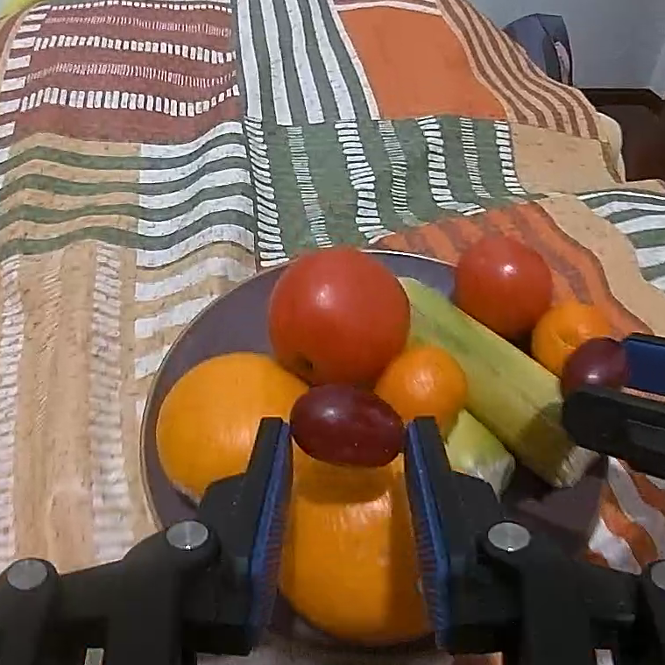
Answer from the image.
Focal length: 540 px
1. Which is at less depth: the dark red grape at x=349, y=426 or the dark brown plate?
the dark red grape
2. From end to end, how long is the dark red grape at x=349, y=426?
0.026 m
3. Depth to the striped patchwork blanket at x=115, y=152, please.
0.326 m
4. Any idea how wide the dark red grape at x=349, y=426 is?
0.018 m
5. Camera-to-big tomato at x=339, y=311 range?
0.173 m
